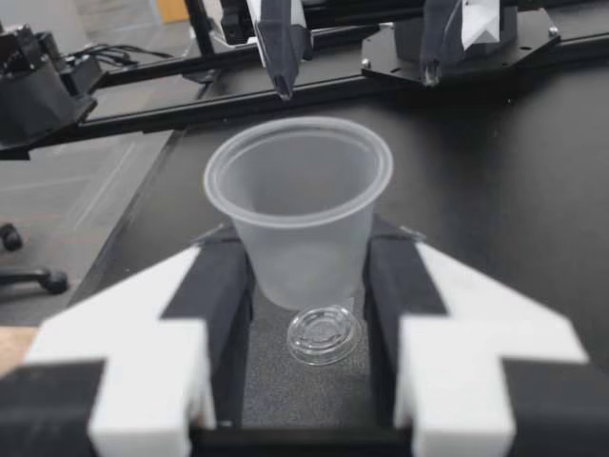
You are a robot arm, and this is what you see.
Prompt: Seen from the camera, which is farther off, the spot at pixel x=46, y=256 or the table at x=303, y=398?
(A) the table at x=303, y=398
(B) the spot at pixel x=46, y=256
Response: (B)

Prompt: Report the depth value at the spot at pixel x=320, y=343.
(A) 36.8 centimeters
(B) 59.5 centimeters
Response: (A)

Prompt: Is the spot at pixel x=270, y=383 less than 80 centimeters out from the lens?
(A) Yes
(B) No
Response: (A)

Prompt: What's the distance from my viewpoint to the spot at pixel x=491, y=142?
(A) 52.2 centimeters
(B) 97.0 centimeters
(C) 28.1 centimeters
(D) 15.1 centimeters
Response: (A)

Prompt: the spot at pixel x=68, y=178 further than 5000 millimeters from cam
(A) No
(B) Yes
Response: (A)

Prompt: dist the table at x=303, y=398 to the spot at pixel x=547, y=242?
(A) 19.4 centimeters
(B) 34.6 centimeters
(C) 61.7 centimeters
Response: (A)

